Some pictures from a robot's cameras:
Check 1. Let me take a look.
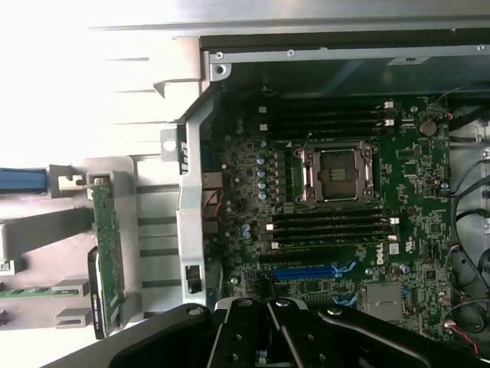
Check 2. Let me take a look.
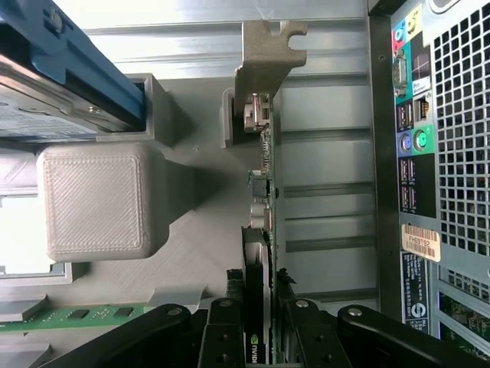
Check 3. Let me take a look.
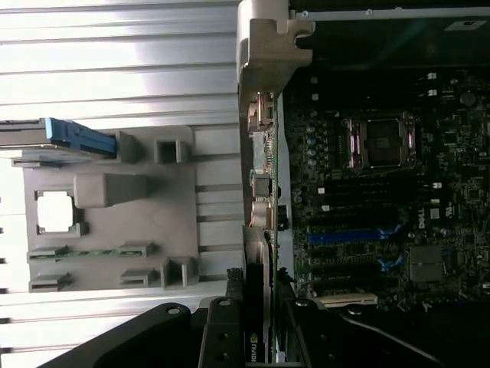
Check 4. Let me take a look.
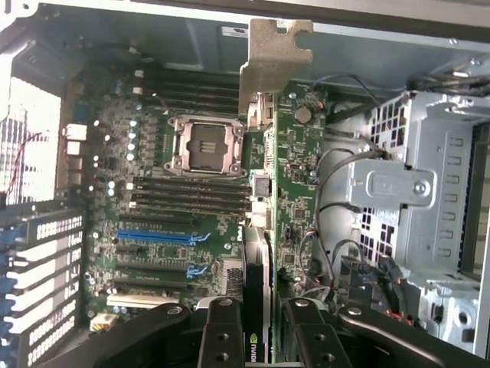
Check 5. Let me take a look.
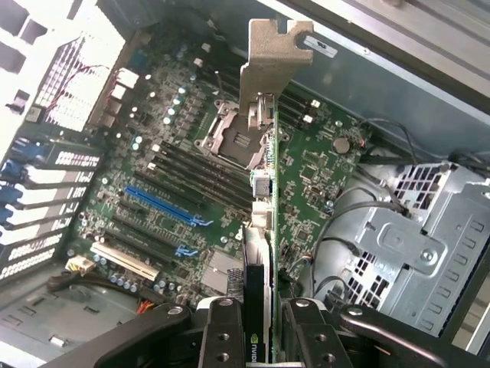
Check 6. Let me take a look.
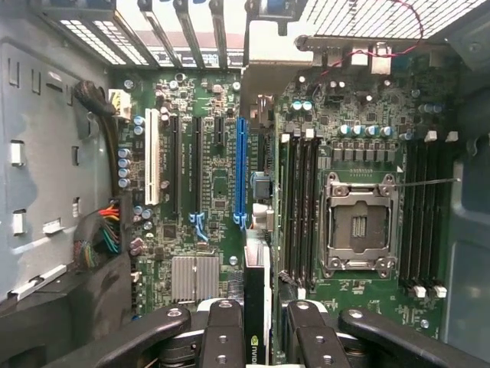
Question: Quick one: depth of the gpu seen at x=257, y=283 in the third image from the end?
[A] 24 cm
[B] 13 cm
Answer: B

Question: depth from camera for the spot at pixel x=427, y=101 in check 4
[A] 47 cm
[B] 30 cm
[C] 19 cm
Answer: B

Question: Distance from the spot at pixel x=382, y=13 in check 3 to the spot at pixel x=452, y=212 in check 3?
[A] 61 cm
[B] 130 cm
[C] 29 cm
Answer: C

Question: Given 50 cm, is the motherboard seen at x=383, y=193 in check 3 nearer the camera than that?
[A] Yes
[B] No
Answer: A

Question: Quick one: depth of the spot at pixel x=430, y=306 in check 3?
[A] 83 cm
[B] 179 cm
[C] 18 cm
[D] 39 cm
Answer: D

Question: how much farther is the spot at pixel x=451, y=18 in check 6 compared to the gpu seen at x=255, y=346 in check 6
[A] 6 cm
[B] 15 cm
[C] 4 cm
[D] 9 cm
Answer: D

